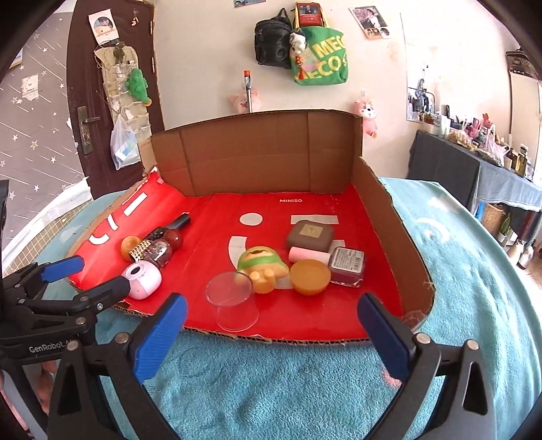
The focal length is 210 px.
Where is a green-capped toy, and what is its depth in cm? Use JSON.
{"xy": [260, 263], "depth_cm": 17.2}
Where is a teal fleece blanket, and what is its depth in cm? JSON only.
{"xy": [223, 388], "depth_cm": 12.0}
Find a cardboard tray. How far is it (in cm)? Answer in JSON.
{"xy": [288, 150], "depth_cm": 29.9}
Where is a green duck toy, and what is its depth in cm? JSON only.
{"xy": [136, 84], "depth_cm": 77.0}
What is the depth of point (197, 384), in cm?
12.3
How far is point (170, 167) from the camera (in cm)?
33.9
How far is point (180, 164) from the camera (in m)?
0.335
